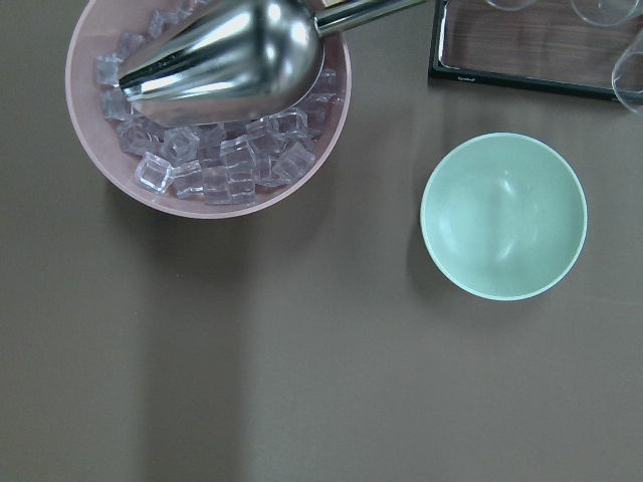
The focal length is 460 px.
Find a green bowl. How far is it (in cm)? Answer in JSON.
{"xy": [503, 213], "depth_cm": 42.2}
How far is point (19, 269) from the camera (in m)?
0.409
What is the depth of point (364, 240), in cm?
42.4
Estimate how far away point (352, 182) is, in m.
0.426
